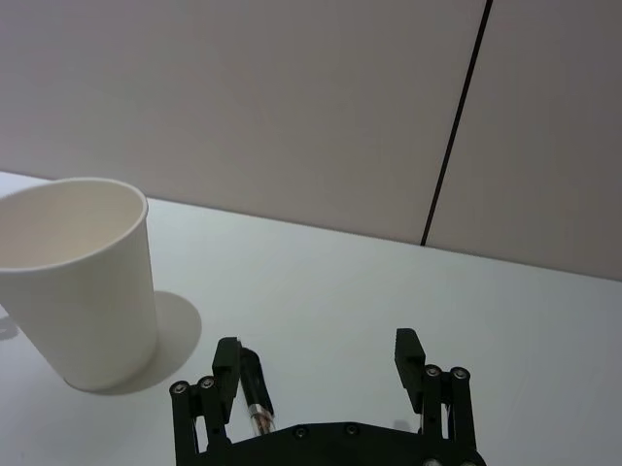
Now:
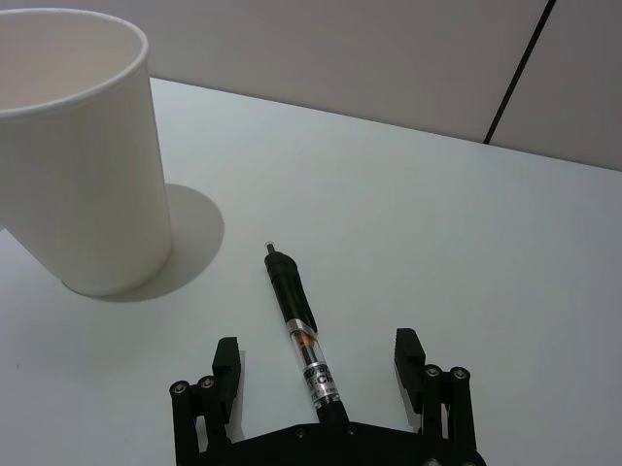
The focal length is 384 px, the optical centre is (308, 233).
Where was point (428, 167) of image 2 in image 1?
[372, 267]
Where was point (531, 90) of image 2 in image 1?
[447, 205]
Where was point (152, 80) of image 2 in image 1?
[146, 198]
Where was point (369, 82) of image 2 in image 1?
[322, 199]
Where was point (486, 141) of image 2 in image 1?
[422, 243]
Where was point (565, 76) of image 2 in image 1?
[469, 195]
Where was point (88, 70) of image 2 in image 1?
[101, 215]
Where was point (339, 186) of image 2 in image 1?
[298, 287]
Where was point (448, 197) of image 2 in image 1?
[388, 292]
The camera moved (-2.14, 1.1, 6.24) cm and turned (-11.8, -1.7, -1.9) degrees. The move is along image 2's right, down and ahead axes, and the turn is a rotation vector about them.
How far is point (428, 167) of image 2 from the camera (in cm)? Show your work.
Same point in image 1: (372, 267)
Lens distortion: small
Corrected for the turn = (372, 267) rotated by (11.8, 1.7, 1.9) degrees = (384, 190)
Shift in x = 384 - 428 = -44 px
Pixels from centre = 384 - 308 = 76 px
Depth = (focal length · move right - pixels from centre · move ahead) / shift = (384 · (-2.14) - 76 · 6.24) / (-44) = (-821.76 - 474.24) / (-44) = -1296 / (-44) = 29.5 cm
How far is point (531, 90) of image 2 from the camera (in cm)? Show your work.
Same point in image 1: (447, 205)
Lens distortion: small
Corrected for the turn = (447, 205) rotated by (11.8, 1.7, 1.9) degrees = (468, 127)
Shift in x = 468 - 531 = -63 px
Pixels from centre = 468 - 308 = 160 px
Depth = (focal length · move right - pixels from centre · move ahead) / shift = (384 · (-2.14) - 160 · 6.24) / (-63) = (-821.76 - 998.4) / (-63) = -1820.16 / (-63) = 28.9 cm
